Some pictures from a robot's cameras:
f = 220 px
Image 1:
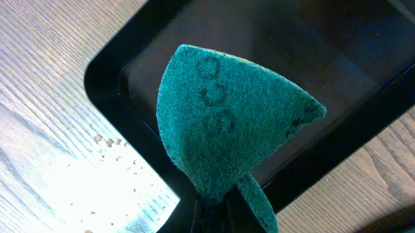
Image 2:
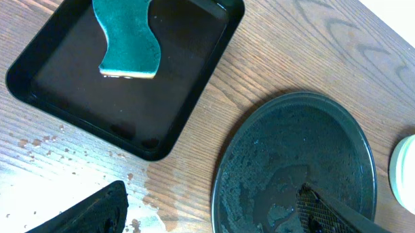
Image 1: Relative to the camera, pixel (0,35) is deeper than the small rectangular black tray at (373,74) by 3.8 cm.
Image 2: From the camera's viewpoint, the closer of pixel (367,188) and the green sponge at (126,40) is the green sponge at (126,40).
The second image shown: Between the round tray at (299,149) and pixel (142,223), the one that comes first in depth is pixel (142,223).
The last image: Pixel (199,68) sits 33.2 cm from the camera.
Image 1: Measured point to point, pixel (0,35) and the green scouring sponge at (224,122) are 27.2 cm apart.
